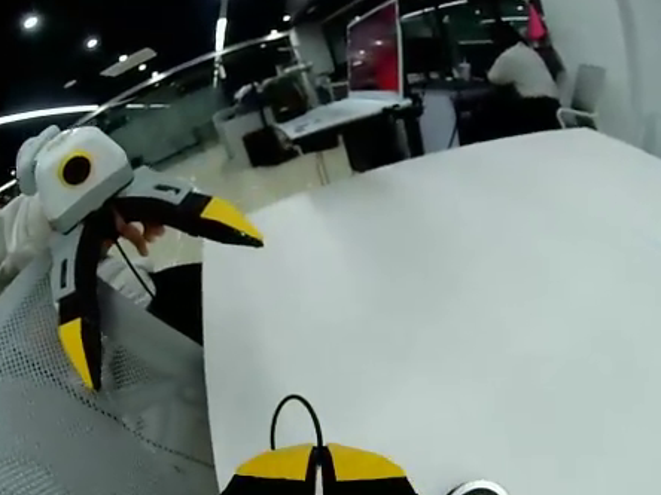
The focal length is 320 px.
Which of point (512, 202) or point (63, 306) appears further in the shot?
point (512, 202)

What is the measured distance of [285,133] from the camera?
63.9 cm

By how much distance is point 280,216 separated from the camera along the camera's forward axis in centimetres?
50.5

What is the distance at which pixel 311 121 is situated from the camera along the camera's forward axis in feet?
2.201

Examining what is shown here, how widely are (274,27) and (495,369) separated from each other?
16.463ft

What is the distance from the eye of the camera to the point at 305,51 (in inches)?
158.94

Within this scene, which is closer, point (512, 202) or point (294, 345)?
point (294, 345)

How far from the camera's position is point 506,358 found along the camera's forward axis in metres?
0.204

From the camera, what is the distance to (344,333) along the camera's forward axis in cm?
26.7

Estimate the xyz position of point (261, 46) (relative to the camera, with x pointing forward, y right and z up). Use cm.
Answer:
(386.8, -97.2, 298.9)

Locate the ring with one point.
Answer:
(295,421)

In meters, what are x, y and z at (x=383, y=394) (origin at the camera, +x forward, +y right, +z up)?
(0.207, 0.039, -0.105)

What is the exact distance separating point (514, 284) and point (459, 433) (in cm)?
16.2

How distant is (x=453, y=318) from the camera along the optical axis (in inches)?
9.93

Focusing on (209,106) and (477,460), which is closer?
(477,460)

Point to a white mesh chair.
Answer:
[36,476]

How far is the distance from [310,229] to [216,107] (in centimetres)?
447.0

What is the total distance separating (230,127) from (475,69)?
2493mm

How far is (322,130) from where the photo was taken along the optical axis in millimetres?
577
